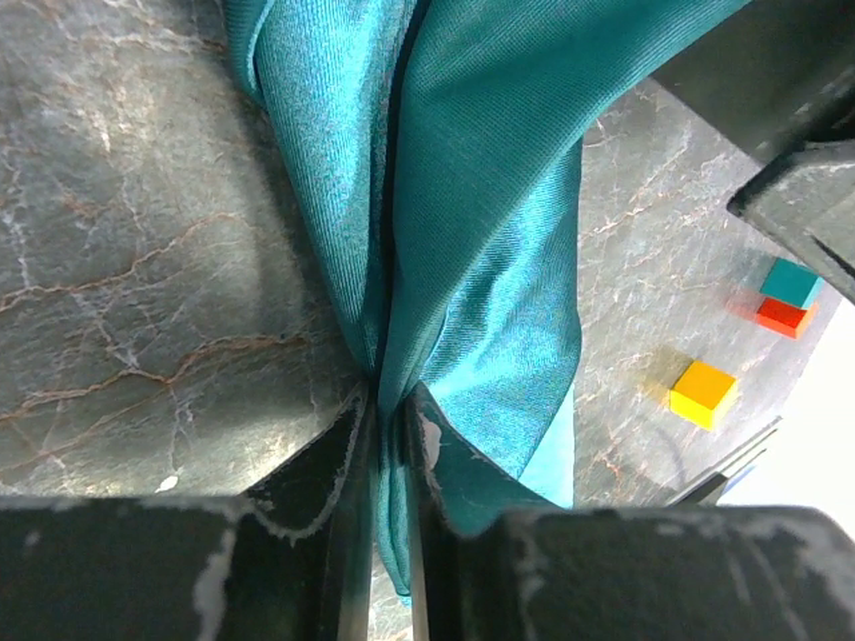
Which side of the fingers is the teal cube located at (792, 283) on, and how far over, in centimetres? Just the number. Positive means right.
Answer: 25.2
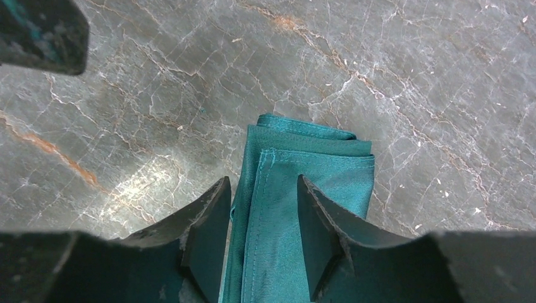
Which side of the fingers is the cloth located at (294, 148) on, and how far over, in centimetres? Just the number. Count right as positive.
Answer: 1.8
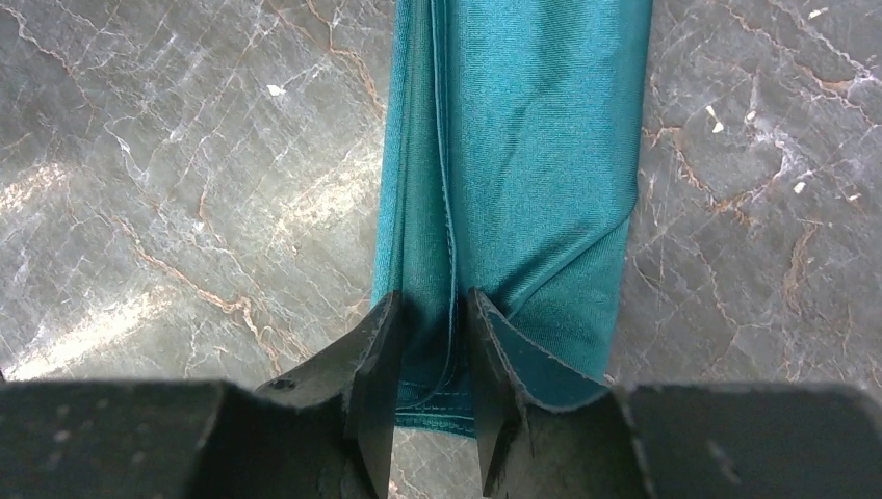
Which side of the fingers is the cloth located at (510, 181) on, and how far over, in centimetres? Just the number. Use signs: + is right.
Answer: 2.6
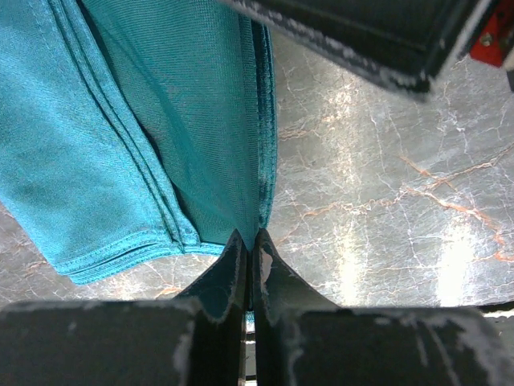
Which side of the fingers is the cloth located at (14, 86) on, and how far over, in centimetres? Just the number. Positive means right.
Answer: -10.1
